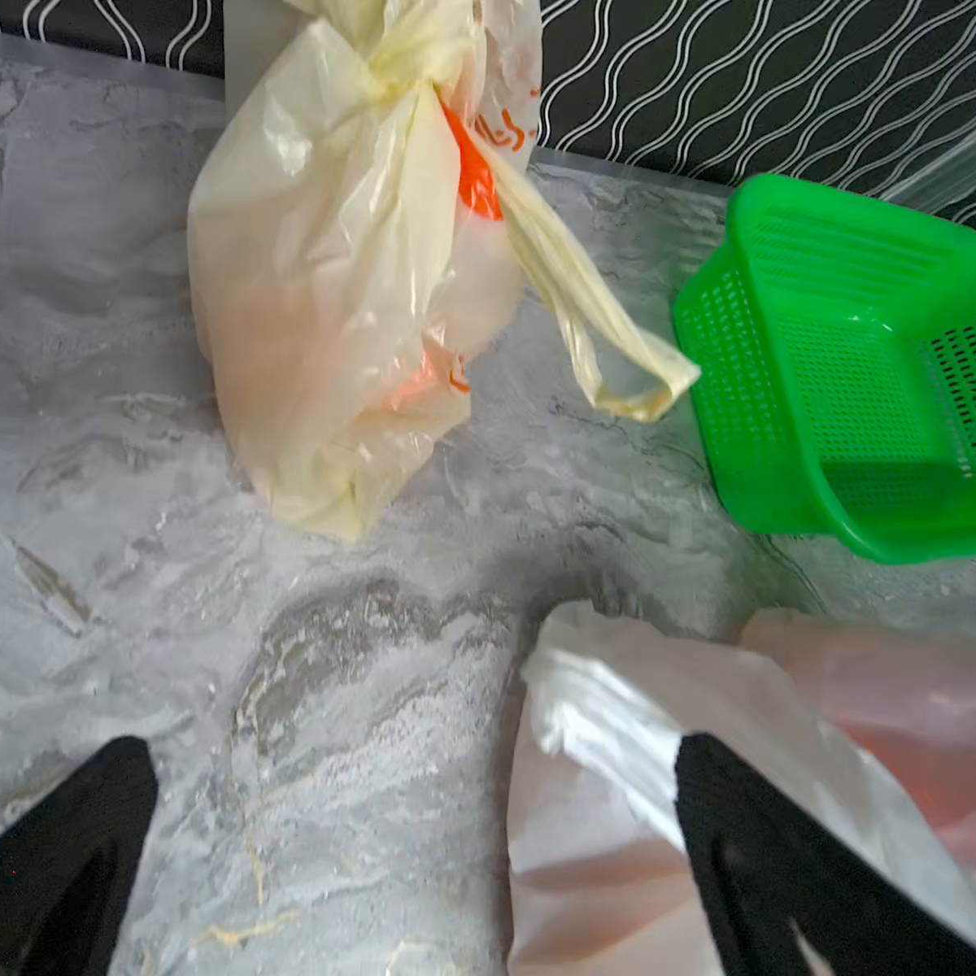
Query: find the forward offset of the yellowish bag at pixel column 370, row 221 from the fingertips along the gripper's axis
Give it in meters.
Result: 0.151 m.
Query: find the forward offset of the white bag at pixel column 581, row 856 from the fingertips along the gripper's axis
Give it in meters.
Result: 0.083 m.
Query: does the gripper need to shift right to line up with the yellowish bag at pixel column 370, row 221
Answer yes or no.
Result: No.
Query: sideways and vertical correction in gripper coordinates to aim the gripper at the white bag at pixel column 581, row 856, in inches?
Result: Right 2.9 in, down 6.8 in.
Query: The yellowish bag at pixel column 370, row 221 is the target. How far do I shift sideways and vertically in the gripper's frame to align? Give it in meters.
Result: Left 0.018 m, up 0.072 m.
